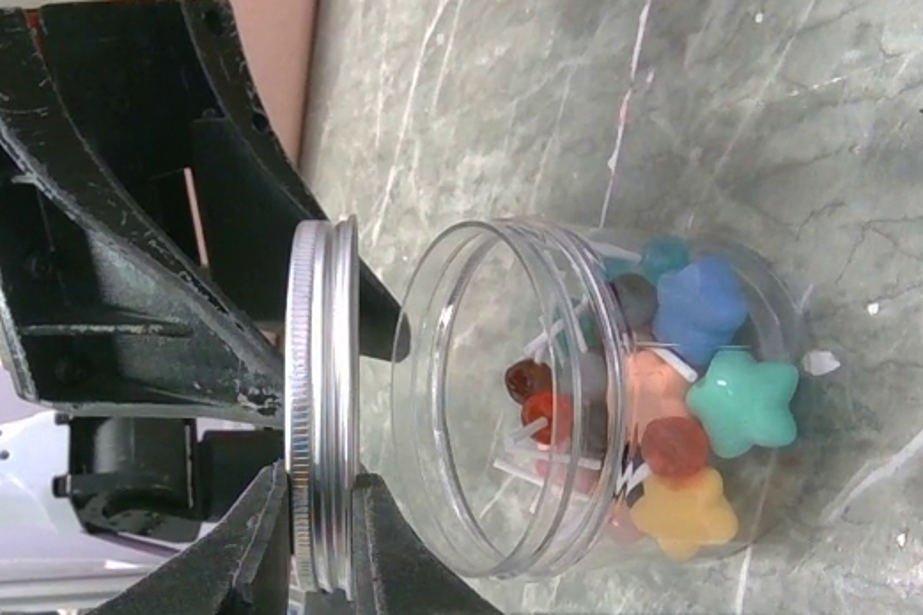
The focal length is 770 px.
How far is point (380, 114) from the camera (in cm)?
41.1
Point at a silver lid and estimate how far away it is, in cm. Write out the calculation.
Pixel: (321, 355)
Endpoints: (319, 589), (323, 222)
Size in pixels = √((323 − 319)² + (589 − 222)²) = 367 px
Physical size ≈ 7.0 cm
Depth = focal length × physical size ÷ size in pixels = 770 × 7.0 ÷ 367 = 14.7 cm
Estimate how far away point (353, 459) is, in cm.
13.6
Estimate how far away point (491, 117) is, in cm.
29.4
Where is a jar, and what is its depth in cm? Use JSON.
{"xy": [597, 358], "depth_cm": 16.0}
